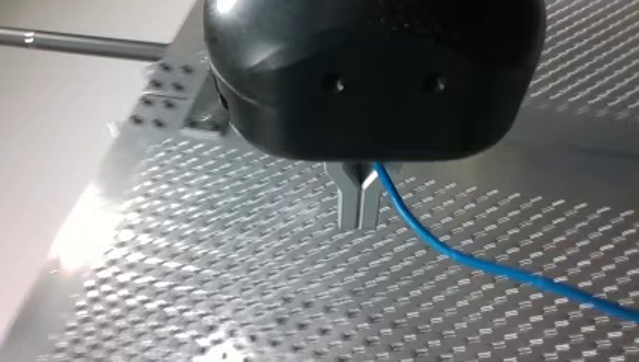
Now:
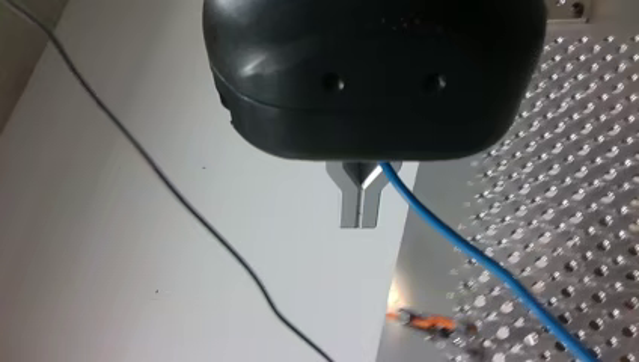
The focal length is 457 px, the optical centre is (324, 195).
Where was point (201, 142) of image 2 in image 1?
out of view
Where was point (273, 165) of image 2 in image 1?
out of view
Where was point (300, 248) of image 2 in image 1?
out of view
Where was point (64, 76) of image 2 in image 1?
out of view
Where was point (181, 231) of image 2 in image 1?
out of view
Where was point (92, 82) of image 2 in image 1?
out of view
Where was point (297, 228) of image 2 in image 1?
out of view
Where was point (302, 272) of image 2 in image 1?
out of view
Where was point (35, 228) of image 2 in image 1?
out of view
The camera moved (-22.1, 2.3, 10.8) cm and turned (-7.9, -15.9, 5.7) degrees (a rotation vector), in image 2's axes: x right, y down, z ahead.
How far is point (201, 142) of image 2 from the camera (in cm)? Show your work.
In image 1: out of view, so can't triangulate
Depth ≈ 55.3 cm
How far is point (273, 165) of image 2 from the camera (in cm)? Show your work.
In image 1: out of view, so can't triangulate
Depth ≈ 49.7 cm
